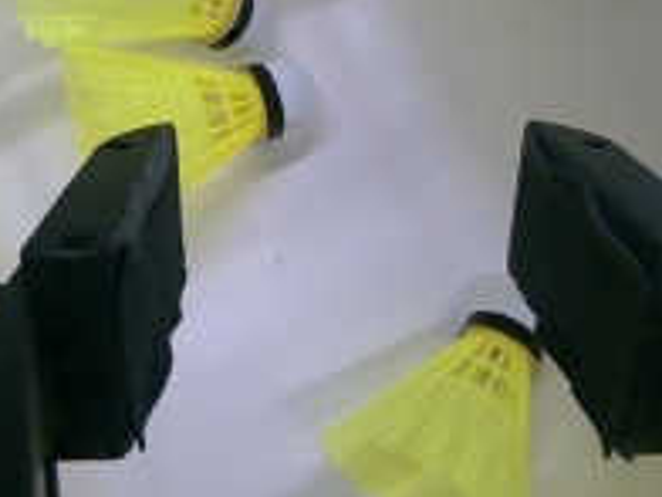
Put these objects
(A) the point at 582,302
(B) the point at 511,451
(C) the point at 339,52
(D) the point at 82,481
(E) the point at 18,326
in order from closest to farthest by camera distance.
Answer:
(E) the point at 18,326
(A) the point at 582,302
(B) the point at 511,451
(D) the point at 82,481
(C) the point at 339,52

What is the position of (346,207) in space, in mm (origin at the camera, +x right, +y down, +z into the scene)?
(5, -15, 259)

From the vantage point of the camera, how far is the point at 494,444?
206 millimetres

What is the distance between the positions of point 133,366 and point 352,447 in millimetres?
169

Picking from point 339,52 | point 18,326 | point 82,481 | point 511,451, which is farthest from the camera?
point 339,52

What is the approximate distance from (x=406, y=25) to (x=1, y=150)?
0.152m

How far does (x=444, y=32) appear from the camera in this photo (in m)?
0.250

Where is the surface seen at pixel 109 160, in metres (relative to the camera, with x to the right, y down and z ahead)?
(-0.030, -0.012, 0.098)

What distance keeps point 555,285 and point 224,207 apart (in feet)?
0.568

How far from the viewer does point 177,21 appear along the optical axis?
0.760ft

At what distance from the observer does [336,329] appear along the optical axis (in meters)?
0.253

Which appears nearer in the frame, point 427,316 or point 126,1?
point 126,1

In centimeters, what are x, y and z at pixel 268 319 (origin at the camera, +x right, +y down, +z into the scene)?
(-2.2, 2.4, 25.2)

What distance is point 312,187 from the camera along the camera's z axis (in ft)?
0.852

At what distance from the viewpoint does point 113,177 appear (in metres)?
0.093

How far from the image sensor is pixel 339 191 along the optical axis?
0.260m

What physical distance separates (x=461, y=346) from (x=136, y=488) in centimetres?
11.5

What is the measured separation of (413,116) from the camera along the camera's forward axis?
262 millimetres

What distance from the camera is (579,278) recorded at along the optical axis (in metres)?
0.092

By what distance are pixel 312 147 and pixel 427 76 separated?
0.048m

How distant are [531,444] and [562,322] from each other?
0.170m

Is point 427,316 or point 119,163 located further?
point 427,316

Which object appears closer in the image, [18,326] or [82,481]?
[18,326]
